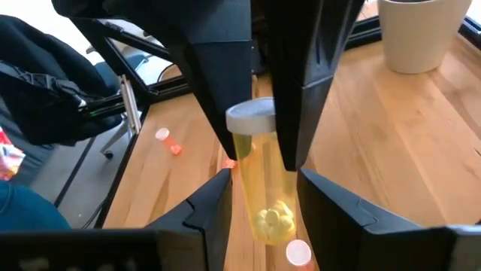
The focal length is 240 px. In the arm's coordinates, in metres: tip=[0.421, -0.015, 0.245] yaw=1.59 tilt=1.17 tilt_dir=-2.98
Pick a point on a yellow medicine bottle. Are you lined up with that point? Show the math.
Yellow medicine bottle: at (258, 187)
Going straight down, the gripper lands at: (269, 177)
Offset right in the image ≈ -0.004 m
Offset up in the image ≈ -0.007 m
Image right, in the arm's axes = (cos(yaw), sin(yaw)) = (cos(1.59), sin(1.59)) = (-0.019, 1.000)
Image up, in the arm's axes = (-sin(yaw), cos(yaw)) = (-1.000, -0.019)
Move = offset right × image right + offset up × image up = -0.004 × (-0.019, 1.000) + (-0.007) × (-1.000, -0.019) = (0.007, -0.004) m
Goal = tip + move = (0.421, -0.015) + (0.007, -0.004) = (0.428, -0.019) m
Length of the move = √(0.007² + (-0.004)²) = 0.008 m
Lined up (within 0.02 m)? 0.008 < 0.02, so yes
